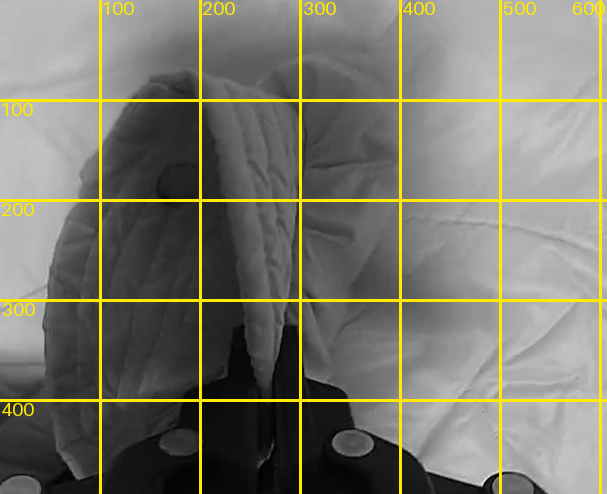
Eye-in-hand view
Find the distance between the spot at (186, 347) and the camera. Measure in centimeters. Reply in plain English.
Measured from the camera, the spot at (186, 347) is 13.2 centimetres away.
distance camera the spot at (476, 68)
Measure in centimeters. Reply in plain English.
From the viewpoint of this photo, the spot at (476, 68) is 16.3 centimetres away.
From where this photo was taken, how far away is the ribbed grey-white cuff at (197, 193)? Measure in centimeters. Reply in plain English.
In this image, the depth of the ribbed grey-white cuff at (197, 193) is roughly 13.2 centimetres.
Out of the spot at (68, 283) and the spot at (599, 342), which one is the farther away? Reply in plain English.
Ranking the spot at (68, 283) and the spot at (599, 342) by depth, the farther comes out as the spot at (599, 342).
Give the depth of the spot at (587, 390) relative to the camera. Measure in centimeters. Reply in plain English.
In this image, the depth of the spot at (587, 390) is roughly 16.8 centimetres.
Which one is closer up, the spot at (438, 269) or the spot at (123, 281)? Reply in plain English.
When the spot at (438, 269) and the spot at (123, 281) are compared by distance to the camera, the closer is the spot at (123, 281).
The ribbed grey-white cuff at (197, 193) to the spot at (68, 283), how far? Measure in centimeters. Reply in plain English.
A string stretched from the ribbed grey-white cuff at (197, 193) to the spot at (68, 283) would measure 4.2 centimetres.
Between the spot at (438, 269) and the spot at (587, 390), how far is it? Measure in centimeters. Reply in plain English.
The real-world distance between the spot at (587, 390) and the spot at (438, 269) is approximately 7.7 centimetres.
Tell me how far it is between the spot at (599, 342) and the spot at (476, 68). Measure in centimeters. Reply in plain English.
A straight line from the spot at (599, 342) to the spot at (476, 68) would be 10.9 centimetres long.
